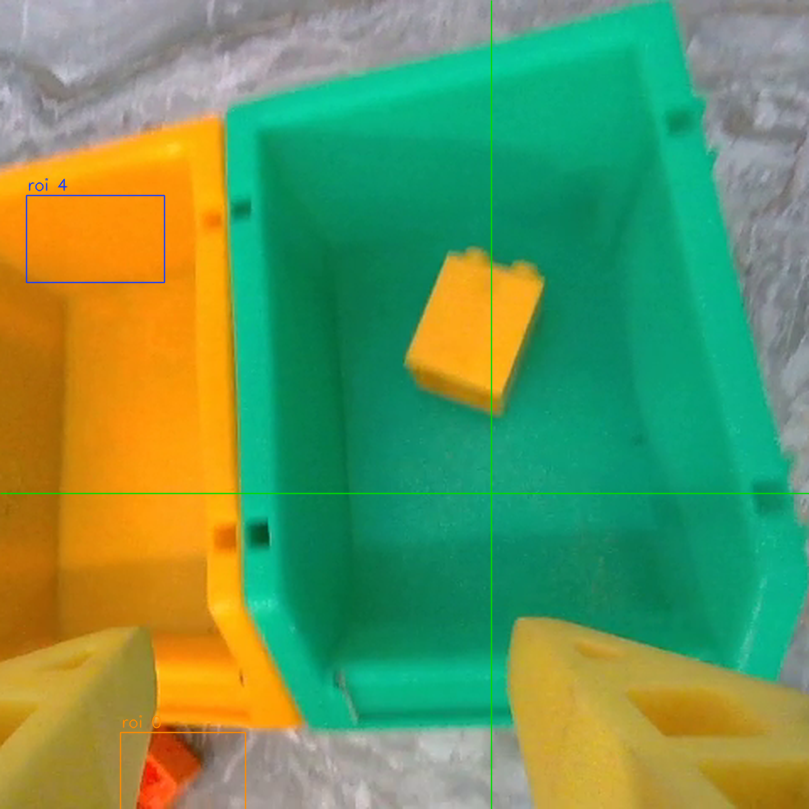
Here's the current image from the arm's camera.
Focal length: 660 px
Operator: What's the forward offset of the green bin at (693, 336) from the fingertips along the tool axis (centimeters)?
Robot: About 7.4 centimeters.
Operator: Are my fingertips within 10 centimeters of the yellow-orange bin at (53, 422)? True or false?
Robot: False.
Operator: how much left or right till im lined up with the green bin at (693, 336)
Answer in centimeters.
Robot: Roughly 8.4 centimeters right for the green bin at (693, 336).
